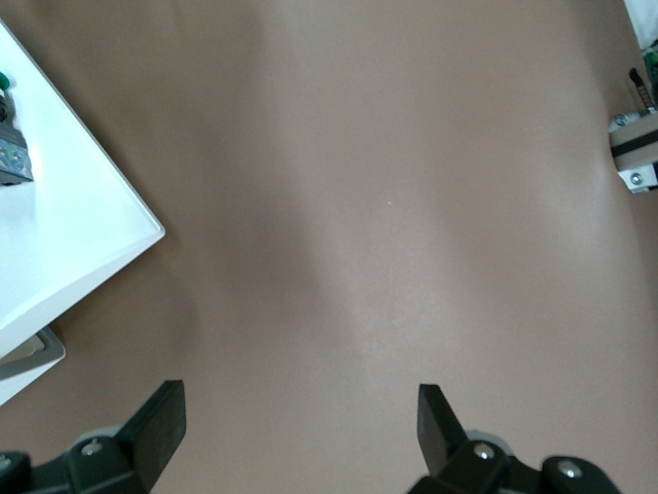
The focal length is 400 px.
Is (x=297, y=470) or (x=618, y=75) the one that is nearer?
(x=297, y=470)

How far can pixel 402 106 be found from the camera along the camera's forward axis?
1.269ft

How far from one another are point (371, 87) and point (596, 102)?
8.92 inches

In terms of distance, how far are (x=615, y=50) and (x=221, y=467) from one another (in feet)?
1.838

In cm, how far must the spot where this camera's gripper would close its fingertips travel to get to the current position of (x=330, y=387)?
22.3

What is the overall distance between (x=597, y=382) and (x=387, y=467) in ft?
0.725

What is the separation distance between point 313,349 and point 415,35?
1.055 ft

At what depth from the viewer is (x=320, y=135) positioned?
38.3cm

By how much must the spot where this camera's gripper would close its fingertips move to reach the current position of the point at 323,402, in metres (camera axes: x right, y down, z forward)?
(0.003, 0.085, 0.210)

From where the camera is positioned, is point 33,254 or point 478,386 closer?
point 33,254

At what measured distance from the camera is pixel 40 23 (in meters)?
0.377

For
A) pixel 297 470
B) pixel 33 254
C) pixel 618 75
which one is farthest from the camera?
pixel 618 75

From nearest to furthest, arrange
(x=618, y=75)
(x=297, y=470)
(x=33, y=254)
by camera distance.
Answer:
(x=33, y=254) → (x=297, y=470) → (x=618, y=75)

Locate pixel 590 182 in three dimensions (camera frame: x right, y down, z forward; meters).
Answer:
(0.257, -0.065, 0.391)

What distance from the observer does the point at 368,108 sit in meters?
0.386

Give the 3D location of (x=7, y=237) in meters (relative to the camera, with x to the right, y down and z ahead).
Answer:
(-0.244, -0.009, 0.297)

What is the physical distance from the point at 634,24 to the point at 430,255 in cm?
31.0

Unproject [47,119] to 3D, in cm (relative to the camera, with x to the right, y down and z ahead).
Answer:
(-21.5, -9.7, 29.8)

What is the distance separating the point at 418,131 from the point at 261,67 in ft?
0.540

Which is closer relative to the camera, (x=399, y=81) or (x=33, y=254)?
(x=33, y=254)

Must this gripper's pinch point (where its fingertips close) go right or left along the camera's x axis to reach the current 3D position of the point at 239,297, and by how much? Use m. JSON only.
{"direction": "left", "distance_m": 0.076}

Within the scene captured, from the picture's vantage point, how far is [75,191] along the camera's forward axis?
299 millimetres

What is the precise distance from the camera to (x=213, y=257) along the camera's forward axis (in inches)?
14.76

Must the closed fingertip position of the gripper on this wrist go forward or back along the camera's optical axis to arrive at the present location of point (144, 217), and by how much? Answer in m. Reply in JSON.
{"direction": "forward", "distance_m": 0.135}

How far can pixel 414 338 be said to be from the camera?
1.244 ft

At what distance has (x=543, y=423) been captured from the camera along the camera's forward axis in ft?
1.249

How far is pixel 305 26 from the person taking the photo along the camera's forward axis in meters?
0.386
